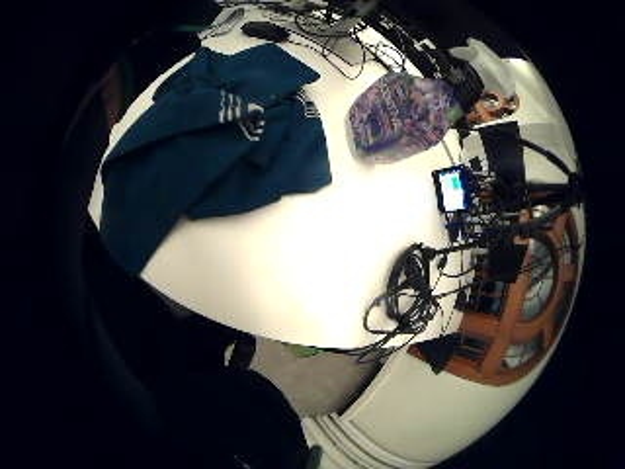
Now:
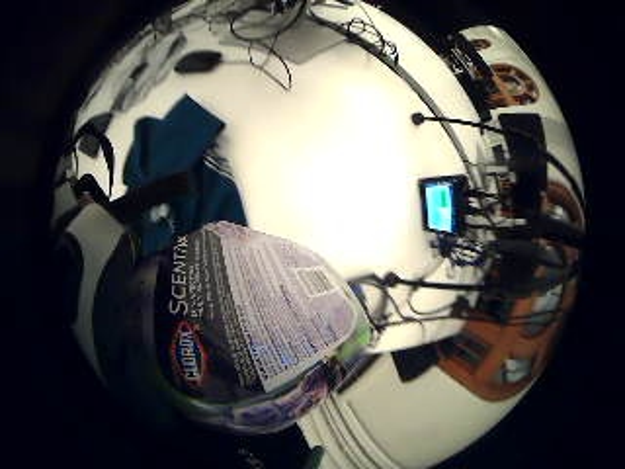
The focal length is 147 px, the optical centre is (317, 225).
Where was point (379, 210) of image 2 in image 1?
[415, 188]
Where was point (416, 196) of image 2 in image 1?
[432, 185]
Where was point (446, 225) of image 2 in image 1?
[459, 205]
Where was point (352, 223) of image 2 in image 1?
[401, 195]
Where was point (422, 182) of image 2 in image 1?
[436, 172]
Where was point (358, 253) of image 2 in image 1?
[405, 222]
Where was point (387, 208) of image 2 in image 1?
[419, 188]
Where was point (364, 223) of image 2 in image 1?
[408, 197]
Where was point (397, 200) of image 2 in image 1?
[423, 184]
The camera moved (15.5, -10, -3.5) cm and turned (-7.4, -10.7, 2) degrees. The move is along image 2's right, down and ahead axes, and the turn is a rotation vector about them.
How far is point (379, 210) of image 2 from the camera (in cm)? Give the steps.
In image 1: (415, 188)
Lens distortion: too large to triangulate
Depth by eye ≈ 27.2 cm
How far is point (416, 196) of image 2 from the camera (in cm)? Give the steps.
In image 1: (432, 185)
Lens distortion: too large to triangulate
Depth by eye ≈ 29.0 cm
